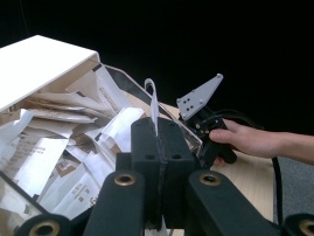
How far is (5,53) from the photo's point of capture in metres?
0.183

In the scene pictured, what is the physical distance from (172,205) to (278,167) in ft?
1.639

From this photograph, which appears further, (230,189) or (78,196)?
(78,196)

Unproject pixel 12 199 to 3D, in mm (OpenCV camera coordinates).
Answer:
(-82, 46, 135)

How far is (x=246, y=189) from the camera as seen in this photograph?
1.513 feet

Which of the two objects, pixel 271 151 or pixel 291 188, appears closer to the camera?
pixel 271 151

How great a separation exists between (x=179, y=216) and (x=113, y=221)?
0.035 m

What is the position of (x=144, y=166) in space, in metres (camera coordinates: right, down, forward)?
(-0.004, 0.015, 0.079)

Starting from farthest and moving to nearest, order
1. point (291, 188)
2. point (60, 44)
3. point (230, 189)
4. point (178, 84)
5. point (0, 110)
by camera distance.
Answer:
point (291, 188) → point (178, 84) → point (60, 44) → point (0, 110) → point (230, 189)

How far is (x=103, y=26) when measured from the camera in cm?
104.5

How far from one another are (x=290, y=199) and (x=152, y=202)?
1553 millimetres

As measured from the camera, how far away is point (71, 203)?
0.147m

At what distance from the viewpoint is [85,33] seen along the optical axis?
1125 mm

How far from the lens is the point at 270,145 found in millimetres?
437

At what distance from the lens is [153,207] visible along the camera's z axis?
0.271 feet

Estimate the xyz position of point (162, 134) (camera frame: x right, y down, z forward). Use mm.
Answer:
(2, 6, 97)

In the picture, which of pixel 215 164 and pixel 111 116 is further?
pixel 215 164

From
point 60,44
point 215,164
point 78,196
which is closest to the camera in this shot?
point 78,196

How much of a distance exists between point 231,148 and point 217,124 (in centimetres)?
9.0

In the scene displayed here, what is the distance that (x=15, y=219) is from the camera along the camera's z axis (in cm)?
14.0

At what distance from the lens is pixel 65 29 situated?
3.860 ft

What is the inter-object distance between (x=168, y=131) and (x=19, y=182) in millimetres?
101

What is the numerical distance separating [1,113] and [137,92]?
0.359 feet
